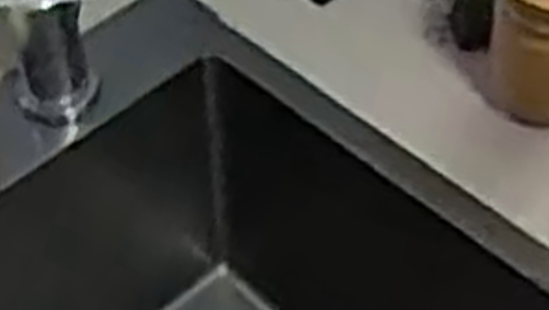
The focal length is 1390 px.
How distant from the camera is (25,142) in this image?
85.5cm

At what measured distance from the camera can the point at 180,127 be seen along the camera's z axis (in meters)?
0.93

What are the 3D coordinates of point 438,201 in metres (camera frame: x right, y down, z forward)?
(0.094, 0.027, 0.808)

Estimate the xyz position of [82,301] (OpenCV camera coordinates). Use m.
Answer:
(-0.148, 0.113, 1.069)

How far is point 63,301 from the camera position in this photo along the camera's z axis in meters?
1.07

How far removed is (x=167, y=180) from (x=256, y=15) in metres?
0.14

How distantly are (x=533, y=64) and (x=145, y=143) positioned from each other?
287 mm

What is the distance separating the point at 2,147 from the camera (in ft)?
2.79

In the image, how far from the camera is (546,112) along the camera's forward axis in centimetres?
84.2

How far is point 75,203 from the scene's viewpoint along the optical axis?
102.3 centimetres

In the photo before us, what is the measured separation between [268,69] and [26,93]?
6.00 inches

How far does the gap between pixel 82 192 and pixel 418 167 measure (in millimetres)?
293

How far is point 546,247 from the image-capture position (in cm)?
78.4

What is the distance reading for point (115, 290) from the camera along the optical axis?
1.06 meters

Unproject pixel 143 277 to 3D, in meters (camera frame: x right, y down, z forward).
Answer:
(-0.099, 0.092, 1.050)

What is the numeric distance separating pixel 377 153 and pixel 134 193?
9.25 inches

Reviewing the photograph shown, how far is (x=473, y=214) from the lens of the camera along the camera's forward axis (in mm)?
796

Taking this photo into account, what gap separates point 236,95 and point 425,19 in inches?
5.14
